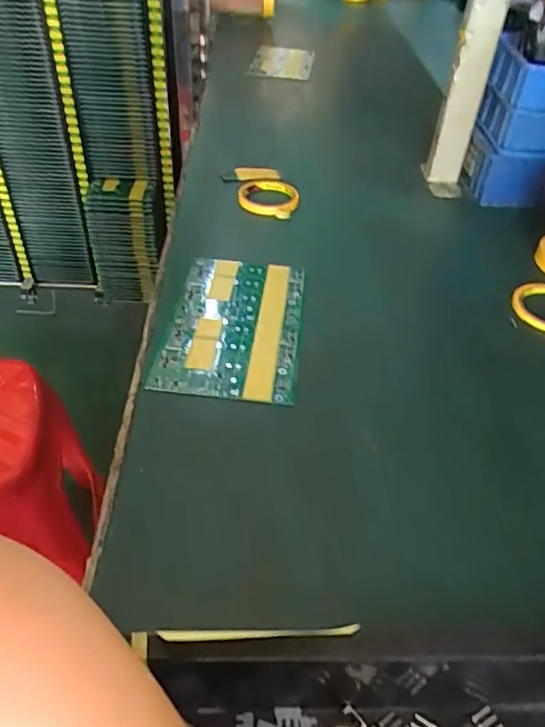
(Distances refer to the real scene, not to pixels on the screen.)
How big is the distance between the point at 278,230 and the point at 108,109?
19.90 inches

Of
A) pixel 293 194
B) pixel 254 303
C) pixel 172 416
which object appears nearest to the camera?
pixel 172 416

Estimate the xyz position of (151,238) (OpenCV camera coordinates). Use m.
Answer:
(-0.276, -0.284, 1.259)

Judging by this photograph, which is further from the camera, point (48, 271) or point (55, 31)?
point (48, 271)

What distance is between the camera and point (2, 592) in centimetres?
25.2

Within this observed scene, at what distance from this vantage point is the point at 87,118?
1192 millimetres

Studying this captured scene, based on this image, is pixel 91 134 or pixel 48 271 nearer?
pixel 91 134

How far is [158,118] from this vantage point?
50.01 inches

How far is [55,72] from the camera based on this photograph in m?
1.153

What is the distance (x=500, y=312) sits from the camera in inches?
27.98

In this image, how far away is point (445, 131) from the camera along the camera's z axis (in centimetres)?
90.6

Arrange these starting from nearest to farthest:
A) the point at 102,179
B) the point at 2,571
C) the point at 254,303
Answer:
the point at 2,571 → the point at 254,303 → the point at 102,179

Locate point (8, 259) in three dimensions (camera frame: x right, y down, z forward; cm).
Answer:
(-67.0, -26.4, 139.6)

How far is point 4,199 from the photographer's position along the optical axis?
4.270 ft

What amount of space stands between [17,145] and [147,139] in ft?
0.935

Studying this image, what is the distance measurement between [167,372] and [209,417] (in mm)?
73

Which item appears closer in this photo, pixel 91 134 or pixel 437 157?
pixel 437 157

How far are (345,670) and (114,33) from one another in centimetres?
116.5

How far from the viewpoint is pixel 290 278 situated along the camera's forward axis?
0.692m

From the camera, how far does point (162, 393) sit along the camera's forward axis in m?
0.539

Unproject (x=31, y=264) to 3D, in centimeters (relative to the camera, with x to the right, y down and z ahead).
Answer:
(-61.5, -25.3, 140.4)

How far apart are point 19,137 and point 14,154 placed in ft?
0.138

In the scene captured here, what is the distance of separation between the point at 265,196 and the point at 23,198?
2.399ft
